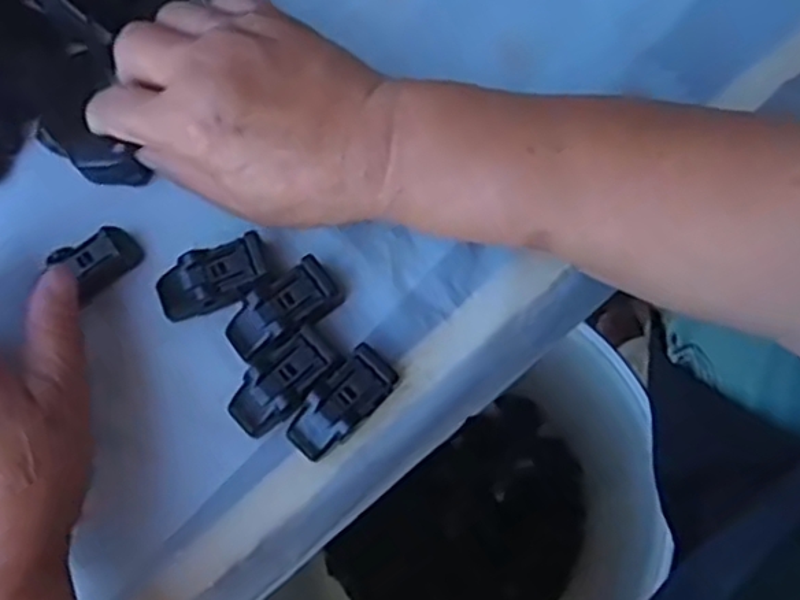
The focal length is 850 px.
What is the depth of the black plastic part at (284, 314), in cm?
35.7
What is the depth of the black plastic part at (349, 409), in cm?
34.8
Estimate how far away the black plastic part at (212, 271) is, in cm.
36.2
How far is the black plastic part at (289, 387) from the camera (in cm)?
35.0
